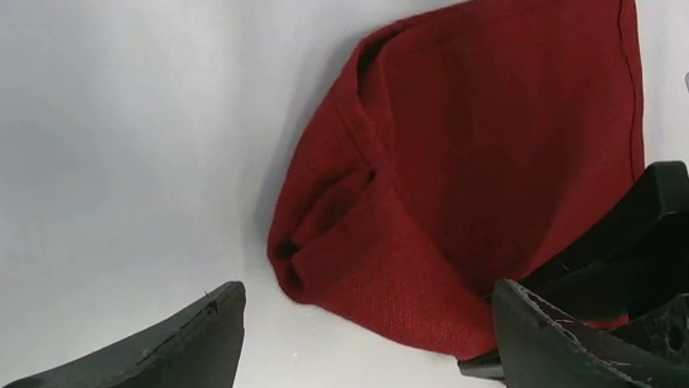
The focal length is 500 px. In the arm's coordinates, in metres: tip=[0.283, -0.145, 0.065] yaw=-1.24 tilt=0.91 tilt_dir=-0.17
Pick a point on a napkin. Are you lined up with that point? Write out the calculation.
Napkin: at (471, 167)
Going straight down, the gripper lands at: (298, 263)
Error right in the picture ≈ 0.089 m
Error up in the picture ≈ 0.037 m
Picture right, in the arm's axes = (cos(yaw), sin(yaw)) = (cos(-1.24), sin(-1.24)) = (0.325, -0.946)
Picture up, in the arm's axes = (-sin(yaw), cos(yaw)) = (0.946, 0.325)
Move = error right × picture right + error up × picture up = 0.089 × (0.325, -0.946) + 0.037 × (0.946, 0.325) = (0.064, -0.072) m
Goal = tip + move = (0.283, -0.145) + (0.064, -0.072) = (0.347, -0.217) m
Length of the move = √(0.064² + (-0.072)²) = 0.096 m
Lined up (within 0.02 m)? 0.096 ≥ 0.02, so no
